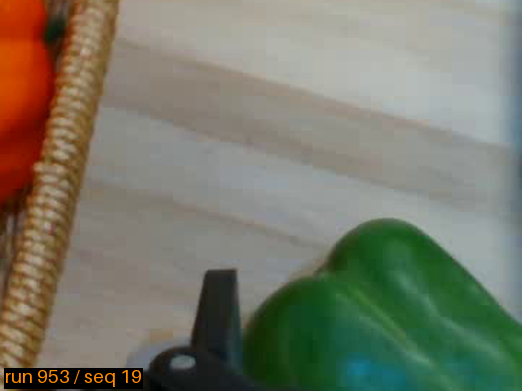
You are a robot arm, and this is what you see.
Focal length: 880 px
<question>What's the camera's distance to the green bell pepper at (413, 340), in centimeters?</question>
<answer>21.2</answer>
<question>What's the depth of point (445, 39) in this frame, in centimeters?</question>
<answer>29.3</answer>
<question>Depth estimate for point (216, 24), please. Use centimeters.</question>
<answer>29.4</answer>
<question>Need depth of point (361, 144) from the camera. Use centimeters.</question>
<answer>28.4</answer>
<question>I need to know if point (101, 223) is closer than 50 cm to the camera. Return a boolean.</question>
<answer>True</answer>
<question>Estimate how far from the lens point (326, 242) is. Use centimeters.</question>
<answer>27.6</answer>
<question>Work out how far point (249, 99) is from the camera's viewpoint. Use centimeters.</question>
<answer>28.8</answer>
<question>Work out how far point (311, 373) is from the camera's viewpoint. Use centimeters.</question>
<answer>20.8</answer>
